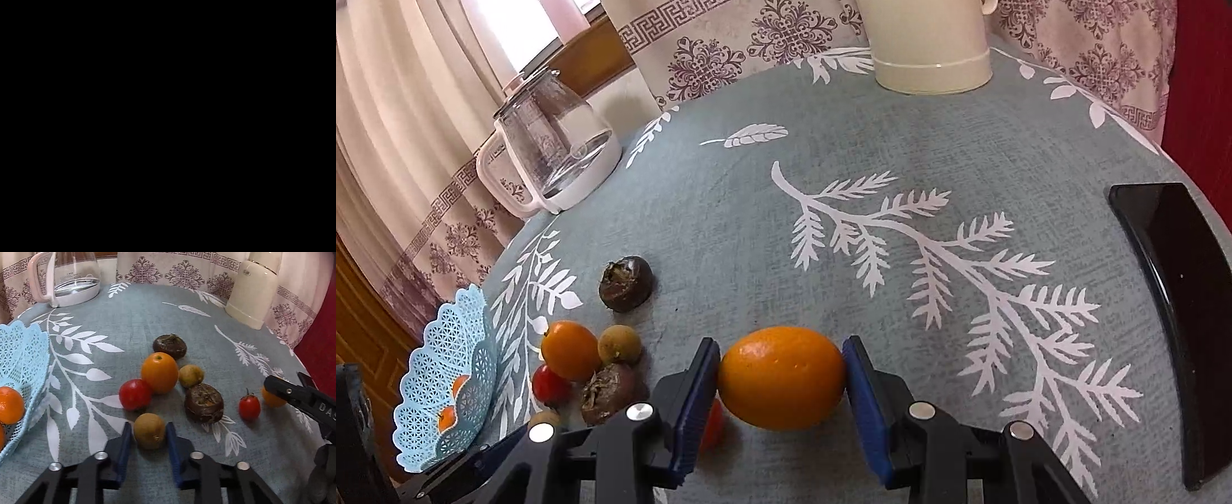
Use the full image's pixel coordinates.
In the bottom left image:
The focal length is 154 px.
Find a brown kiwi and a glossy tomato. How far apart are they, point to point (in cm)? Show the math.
Brown kiwi: at (149, 431), depth ≈ 10.9 cm
Glossy tomato: at (134, 394), depth ≈ 12.7 cm
Difference in the image plane ≈ 2.9 cm
Depth difference = 12.7 − 10.9 = 1.8 cm
Straight-line distance = √(difference in the image plane² + depth difference²) = √(2.9² + 1.8²) = 3.4 cm
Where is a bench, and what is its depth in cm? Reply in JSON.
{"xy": [139, 307], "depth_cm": 27.9}
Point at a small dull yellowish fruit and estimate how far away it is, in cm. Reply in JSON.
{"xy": [191, 375], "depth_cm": 15.1}
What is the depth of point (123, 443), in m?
0.093
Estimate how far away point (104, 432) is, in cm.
12.3
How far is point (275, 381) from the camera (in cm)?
12.1
